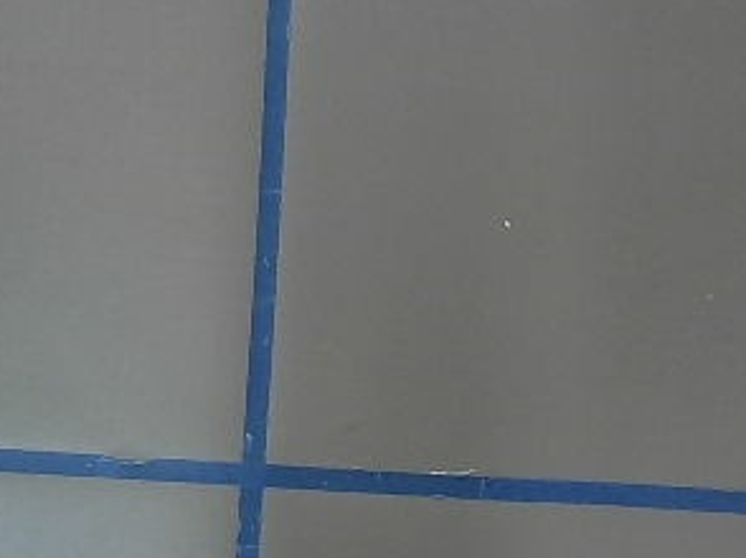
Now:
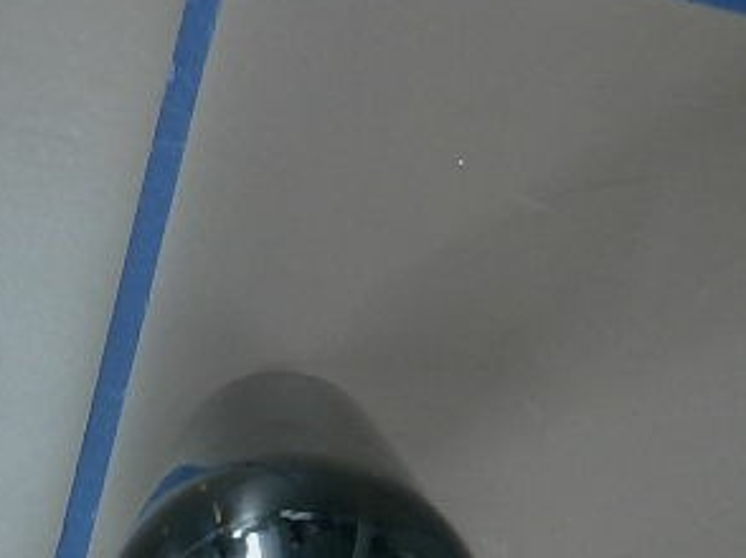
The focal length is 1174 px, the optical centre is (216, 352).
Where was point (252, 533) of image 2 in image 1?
out of view
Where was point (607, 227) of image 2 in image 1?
out of view
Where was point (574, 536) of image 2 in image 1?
out of view
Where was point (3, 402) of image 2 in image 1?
out of view
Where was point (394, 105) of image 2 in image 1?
out of view
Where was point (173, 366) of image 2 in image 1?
out of view
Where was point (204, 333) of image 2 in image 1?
out of view
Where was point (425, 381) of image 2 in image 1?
out of view
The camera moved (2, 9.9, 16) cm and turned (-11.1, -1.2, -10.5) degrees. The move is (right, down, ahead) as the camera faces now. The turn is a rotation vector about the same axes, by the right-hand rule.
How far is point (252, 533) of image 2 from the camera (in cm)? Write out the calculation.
Match in image 1: out of view, so can't triangulate
Depth by eye ≈ 20.7 cm
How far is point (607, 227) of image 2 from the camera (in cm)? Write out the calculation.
Match in image 1: out of view, so can't triangulate
Depth by eye ≈ 35.7 cm
